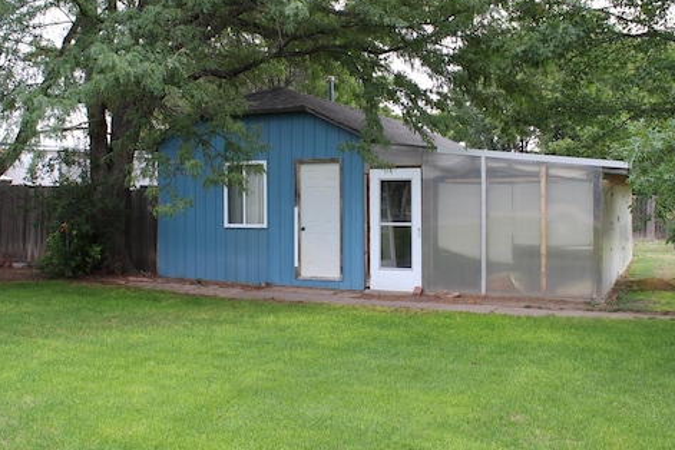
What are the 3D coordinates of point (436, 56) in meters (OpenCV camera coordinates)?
(1.42, -2.42, 9.81)

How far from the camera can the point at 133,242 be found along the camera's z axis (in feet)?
44.1

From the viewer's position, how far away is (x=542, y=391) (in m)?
5.18

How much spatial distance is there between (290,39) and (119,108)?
9.83 ft

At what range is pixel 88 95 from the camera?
24.1ft

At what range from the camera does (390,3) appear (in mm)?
8832

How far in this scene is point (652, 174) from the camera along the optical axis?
5.26 metres

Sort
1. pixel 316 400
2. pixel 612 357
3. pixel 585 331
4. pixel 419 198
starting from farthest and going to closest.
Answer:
pixel 419 198
pixel 585 331
pixel 612 357
pixel 316 400

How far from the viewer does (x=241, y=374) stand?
18.5 feet

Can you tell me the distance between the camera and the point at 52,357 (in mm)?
6209

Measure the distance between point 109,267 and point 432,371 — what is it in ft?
28.1

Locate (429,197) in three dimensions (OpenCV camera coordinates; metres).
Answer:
(1.40, -0.43, 10.51)

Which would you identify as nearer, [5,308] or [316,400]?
[316,400]

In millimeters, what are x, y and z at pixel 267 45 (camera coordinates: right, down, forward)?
(-1210, -3099, 11715)

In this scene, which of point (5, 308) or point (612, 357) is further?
point (5, 308)

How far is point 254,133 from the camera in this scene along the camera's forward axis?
375 inches

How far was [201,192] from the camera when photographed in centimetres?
1225

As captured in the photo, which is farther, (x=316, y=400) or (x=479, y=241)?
(x=479, y=241)

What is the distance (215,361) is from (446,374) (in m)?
2.01

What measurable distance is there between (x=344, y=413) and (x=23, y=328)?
460cm

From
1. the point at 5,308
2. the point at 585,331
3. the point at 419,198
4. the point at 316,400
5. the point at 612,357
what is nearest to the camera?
the point at 316,400

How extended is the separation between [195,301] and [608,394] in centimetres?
623

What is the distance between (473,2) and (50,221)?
28.2ft
